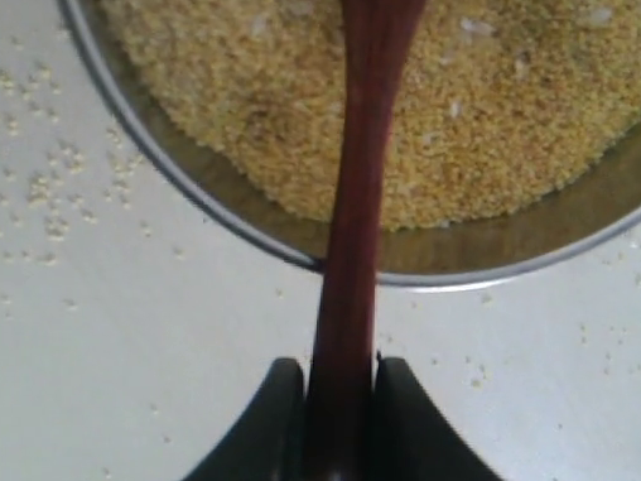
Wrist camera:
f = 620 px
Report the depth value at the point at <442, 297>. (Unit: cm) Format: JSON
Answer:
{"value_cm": 20.3}
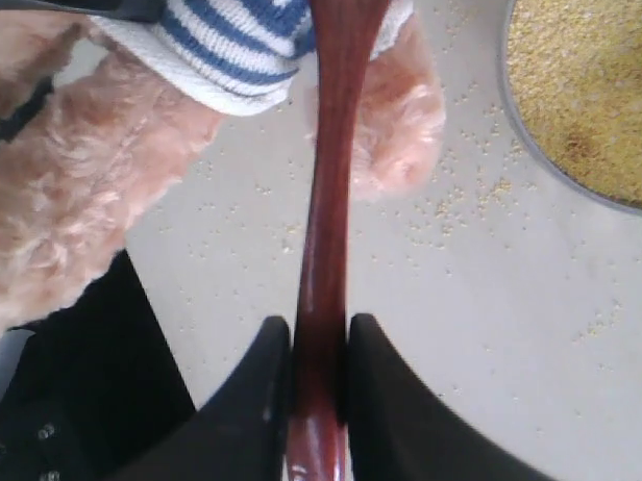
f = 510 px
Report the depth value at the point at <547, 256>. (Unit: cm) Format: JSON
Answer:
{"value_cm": 27.2}
